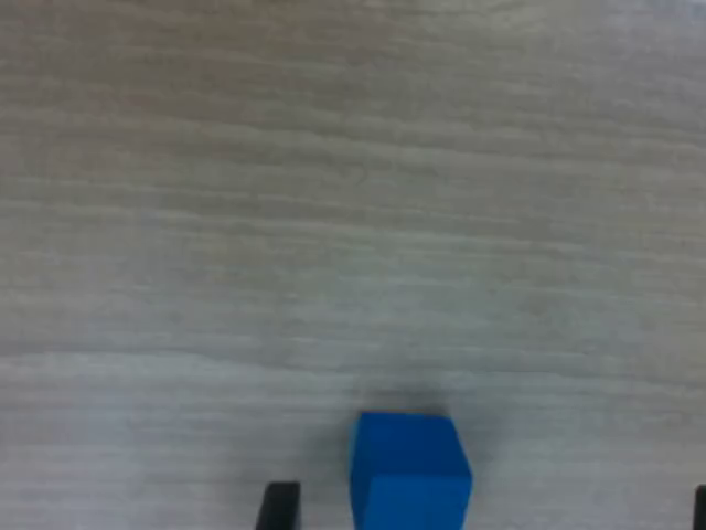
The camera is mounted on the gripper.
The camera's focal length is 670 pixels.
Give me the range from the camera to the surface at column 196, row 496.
Estimated at 19.0 centimeters.

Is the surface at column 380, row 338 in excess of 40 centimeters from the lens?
nope

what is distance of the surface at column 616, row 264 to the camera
It's about 17.4 centimeters away.

